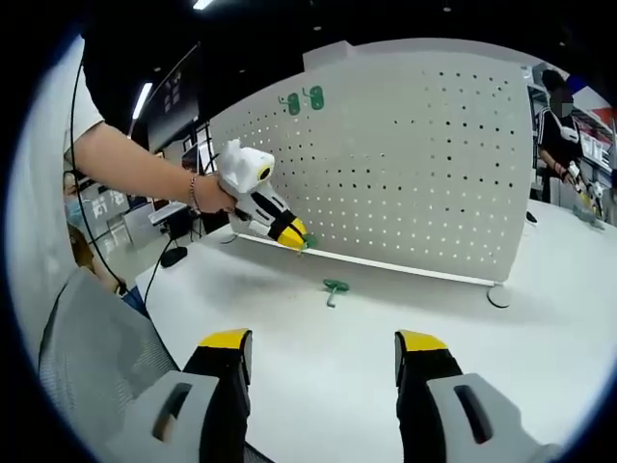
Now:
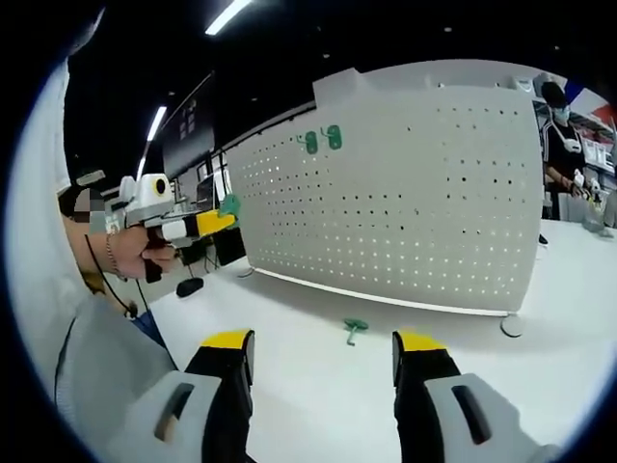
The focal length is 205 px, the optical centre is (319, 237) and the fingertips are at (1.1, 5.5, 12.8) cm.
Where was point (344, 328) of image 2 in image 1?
[324, 289]
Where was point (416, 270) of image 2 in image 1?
[399, 231]
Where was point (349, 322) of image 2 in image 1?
[329, 283]
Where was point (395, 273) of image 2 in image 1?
[377, 234]
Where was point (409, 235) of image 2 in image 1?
[391, 195]
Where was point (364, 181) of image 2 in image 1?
[348, 142]
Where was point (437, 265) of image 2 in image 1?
[420, 227]
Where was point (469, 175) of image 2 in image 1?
[455, 137]
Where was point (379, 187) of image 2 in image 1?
[362, 147]
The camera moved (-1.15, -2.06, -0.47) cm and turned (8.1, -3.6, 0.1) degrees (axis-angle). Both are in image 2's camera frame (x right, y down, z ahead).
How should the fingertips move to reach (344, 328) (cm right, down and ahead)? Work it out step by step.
In image 1: (324, 289)
Lens distortion: small
Without the rotation = (324, 289) rotated by (-8.1, 3.6, -0.1) degrees = (338, 321)
Parallax in y = 321 - 328 = -7 px, too small to triangulate
Depth by eye: about 32.8 cm
Right of the camera: about 4.3 cm
Down from the camera: about 15.8 cm
Offset = (right, down, depth) - fingertips = (4.3, 15.8, 32.8) - (1.1, 5.5, 12.8) = (3.2, 10.3, 20.0) cm
If I closed now, would that point be between the fingertips? no
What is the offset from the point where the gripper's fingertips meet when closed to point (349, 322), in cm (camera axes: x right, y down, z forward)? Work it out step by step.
In image 1: (329, 283)
Lens distortion: small
Without the rotation = (329, 283) rotated by (-8.1, 3.6, -0.1) degrees = (343, 315)
Parallax in y = 315 - 322 = -7 px, too small to triangulate
Depth by eye: about 32.4 cm
Right of the camera: about 5.0 cm
Down from the camera: about 14.5 cm
Offset = (right, down, depth) - fingertips = (5.0, 14.5, 32.4) - (1.1, 5.5, 12.8) = (3.9, 9.0, 19.6) cm
If I closed now, would that point be between the fingertips? no
